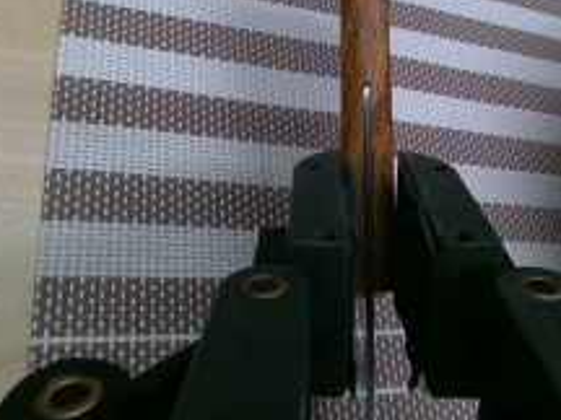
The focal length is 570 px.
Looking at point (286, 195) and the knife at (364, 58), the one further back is point (286, 195).
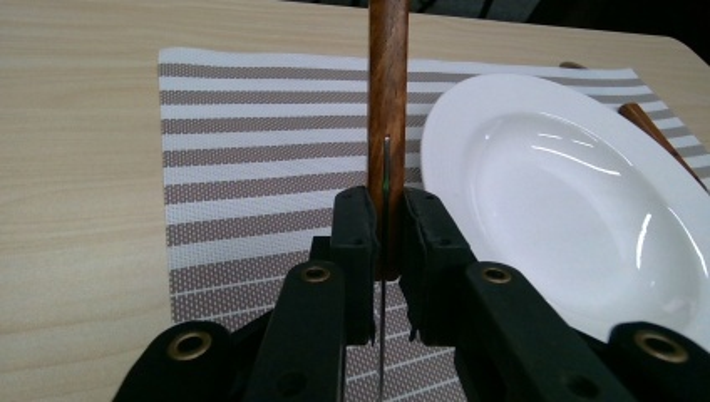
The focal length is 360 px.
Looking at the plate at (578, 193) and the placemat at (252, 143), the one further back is the plate.
